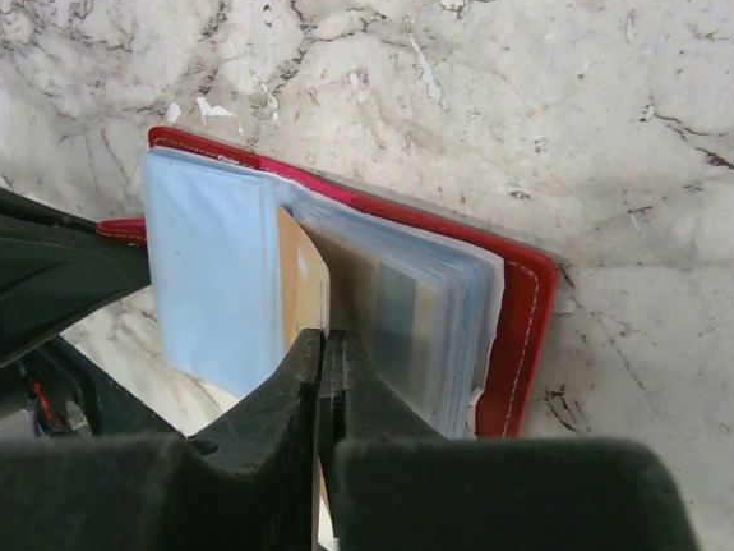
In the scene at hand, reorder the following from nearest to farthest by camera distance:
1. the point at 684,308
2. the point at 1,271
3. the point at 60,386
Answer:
the point at 684,308 < the point at 1,271 < the point at 60,386

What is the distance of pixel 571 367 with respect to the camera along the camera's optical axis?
0.13 m

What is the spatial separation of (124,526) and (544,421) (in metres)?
0.13

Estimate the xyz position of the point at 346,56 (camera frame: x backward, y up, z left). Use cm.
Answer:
(-14.5, 5.7, 0.5)

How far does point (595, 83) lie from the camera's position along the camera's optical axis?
0.11 metres

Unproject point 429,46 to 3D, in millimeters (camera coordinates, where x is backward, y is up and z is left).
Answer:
(-129, 54, -15)

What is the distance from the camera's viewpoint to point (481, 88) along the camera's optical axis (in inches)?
4.91

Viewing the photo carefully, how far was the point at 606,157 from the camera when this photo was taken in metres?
0.11

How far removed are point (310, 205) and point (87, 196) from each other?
0.527 feet

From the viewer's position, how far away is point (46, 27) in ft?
0.78

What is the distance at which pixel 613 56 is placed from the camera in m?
0.11

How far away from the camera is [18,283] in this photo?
19.8 centimetres

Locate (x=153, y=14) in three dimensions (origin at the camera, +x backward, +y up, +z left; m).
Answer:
(-0.189, 0.090, 0.074)

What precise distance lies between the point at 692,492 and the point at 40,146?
313 mm

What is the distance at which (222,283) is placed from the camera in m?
0.20

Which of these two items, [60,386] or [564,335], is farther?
[60,386]

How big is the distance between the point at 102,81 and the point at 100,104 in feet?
0.04

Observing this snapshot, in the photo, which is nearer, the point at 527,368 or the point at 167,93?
the point at 527,368

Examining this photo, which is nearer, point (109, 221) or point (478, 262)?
point (478, 262)

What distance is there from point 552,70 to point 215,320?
14.5cm

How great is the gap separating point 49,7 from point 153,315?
0.14m

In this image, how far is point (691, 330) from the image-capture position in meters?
0.11

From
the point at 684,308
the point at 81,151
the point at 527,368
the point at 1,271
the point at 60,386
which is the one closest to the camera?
the point at 684,308
